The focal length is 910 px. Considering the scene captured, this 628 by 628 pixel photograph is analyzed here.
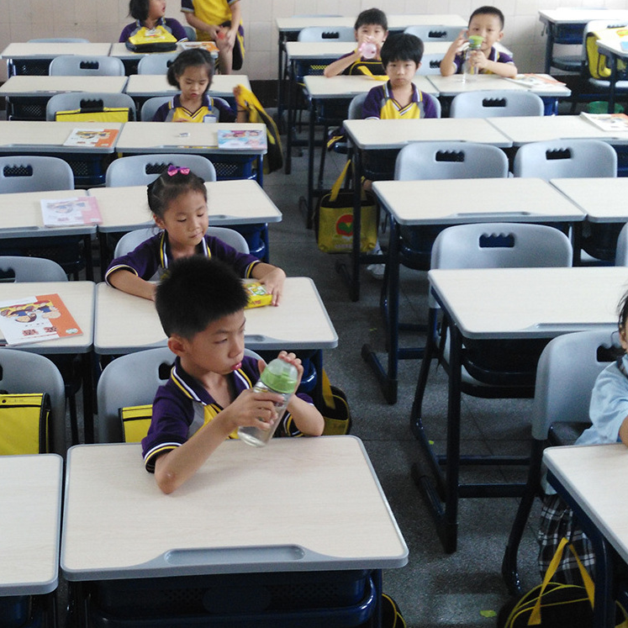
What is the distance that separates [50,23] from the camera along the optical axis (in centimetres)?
707

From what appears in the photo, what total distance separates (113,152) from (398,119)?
128cm

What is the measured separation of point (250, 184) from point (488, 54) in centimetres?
243

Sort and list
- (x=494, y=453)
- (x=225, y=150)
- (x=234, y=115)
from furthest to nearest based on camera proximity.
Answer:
1. (x=234, y=115)
2. (x=225, y=150)
3. (x=494, y=453)

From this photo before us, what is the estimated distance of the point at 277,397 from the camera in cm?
154

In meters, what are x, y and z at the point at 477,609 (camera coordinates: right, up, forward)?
(0.40, -0.73, 2.24)

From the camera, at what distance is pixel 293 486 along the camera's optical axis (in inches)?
64.3

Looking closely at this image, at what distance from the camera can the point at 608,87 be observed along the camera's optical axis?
6.07 m

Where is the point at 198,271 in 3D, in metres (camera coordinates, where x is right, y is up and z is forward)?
(-0.22, 0.08, 1.76)

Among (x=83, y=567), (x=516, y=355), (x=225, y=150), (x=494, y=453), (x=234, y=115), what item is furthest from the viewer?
(x=234, y=115)

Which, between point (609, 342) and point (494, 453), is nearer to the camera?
point (609, 342)

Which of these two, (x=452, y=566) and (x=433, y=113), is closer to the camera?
(x=452, y=566)

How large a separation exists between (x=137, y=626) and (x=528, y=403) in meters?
2.03

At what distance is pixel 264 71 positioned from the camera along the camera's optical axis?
7.41 m

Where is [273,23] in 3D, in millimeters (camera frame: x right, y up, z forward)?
(-323, 2319, 7280)

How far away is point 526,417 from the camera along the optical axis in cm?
312

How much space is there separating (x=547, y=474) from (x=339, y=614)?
20.5 inches

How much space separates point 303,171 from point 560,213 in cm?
303

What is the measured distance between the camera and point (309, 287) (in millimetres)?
2553

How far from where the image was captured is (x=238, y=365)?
5.85 ft

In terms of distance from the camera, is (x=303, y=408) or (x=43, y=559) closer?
(x=43, y=559)

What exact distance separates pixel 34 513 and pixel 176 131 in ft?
8.54

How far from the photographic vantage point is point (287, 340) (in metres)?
2.21
